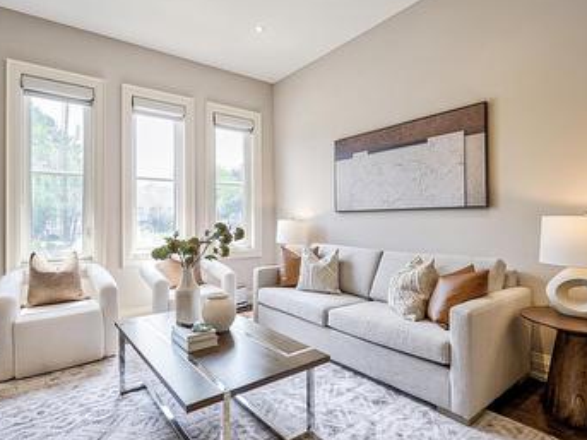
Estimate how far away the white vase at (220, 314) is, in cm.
206.1
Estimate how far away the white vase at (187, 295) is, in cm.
208.8
